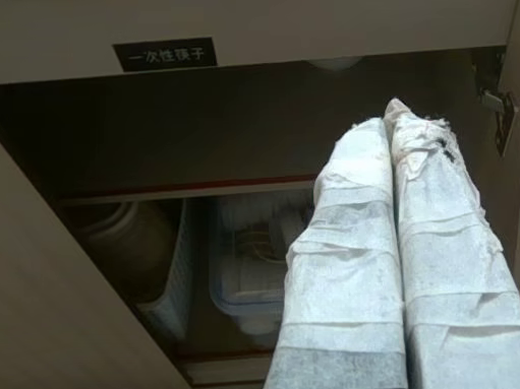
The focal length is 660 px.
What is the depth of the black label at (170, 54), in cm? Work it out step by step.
Physical span ≈ 6.7 cm
Endpoints: (117, 58), (214, 52)
Span in pixels = √((214 - 117)² + (58 - 52)²) = 97 px
Distance = focal length · physical span / span in pixels = 660 · 6.7 / 97 = 45.6 cm
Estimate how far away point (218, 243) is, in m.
0.943
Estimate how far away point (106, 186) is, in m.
0.793
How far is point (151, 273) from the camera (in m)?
0.967
